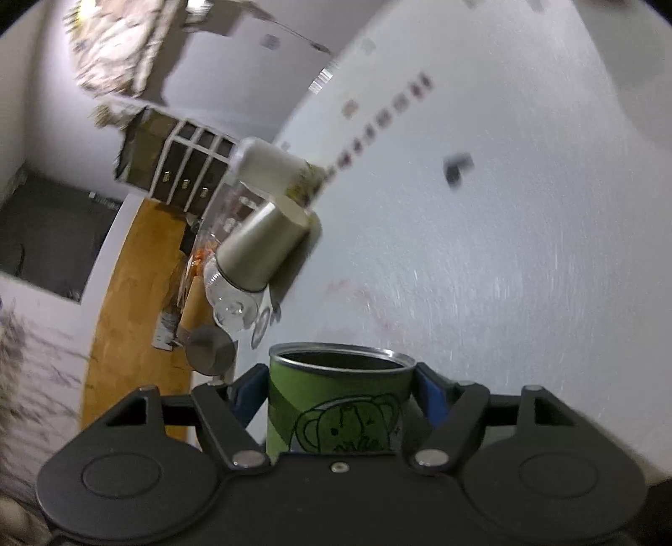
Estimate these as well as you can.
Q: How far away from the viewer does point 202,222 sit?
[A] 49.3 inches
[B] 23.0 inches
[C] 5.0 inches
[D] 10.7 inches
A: A
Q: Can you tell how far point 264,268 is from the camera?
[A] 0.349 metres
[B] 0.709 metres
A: A
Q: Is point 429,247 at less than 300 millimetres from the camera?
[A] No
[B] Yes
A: B
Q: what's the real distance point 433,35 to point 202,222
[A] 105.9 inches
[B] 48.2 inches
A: B
